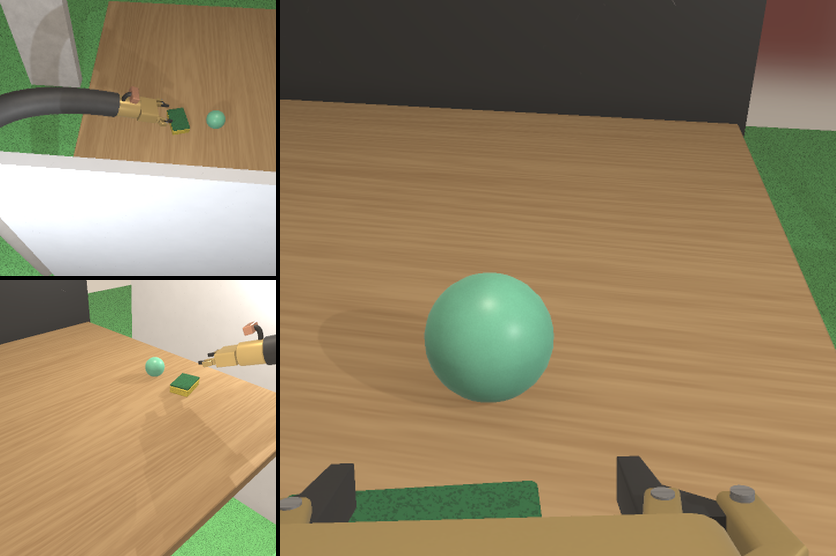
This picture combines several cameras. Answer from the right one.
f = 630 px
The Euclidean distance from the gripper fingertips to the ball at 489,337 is fifteen centimetres.
